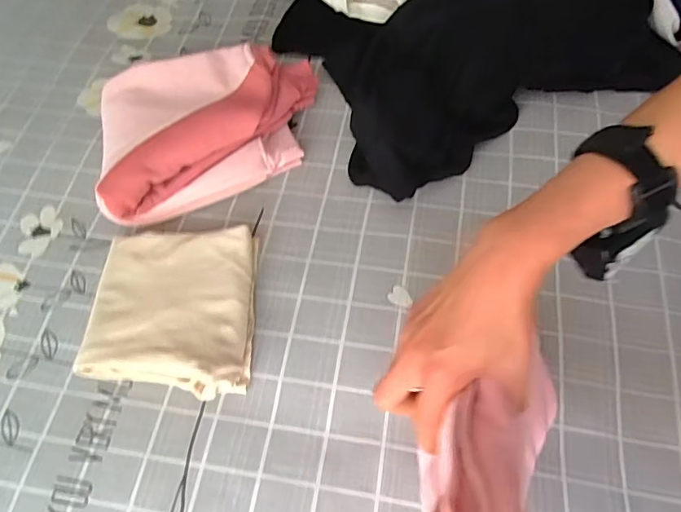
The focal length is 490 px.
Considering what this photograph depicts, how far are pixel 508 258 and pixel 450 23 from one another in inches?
18.34

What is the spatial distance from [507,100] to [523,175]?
0.361 feet

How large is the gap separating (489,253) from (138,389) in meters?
0.404

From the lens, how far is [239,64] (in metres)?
0.633

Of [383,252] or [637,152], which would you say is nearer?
[637,152]

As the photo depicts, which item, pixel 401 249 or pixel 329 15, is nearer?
pixel 401 249

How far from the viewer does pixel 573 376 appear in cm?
50.7

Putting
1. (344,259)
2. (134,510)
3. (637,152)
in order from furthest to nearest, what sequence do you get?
(344,259) → (134,510) → (637,152)

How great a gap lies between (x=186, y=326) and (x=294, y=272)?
0.446ft

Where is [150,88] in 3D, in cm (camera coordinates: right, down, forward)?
(-24.5, -21.6, 62.7)

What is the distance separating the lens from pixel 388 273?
0.570m

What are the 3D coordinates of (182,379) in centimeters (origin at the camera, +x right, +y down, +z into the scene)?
(-16.2, 12.6, 49.6)

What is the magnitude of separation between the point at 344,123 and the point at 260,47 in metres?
0.146

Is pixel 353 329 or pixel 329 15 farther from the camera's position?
pixel 329 15

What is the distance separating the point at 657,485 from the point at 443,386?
31.3cm

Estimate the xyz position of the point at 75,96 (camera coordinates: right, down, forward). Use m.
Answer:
(-0.397, -0.239, 0.729)

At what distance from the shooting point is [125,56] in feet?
2.508

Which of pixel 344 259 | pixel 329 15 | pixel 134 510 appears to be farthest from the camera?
pixel 329 15

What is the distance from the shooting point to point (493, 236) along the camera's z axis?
317 mm

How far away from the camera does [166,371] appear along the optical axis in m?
0.498

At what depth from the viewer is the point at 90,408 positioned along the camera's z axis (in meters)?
0.514

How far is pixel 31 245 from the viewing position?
0.615 m

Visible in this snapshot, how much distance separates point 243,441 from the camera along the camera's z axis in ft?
1.614
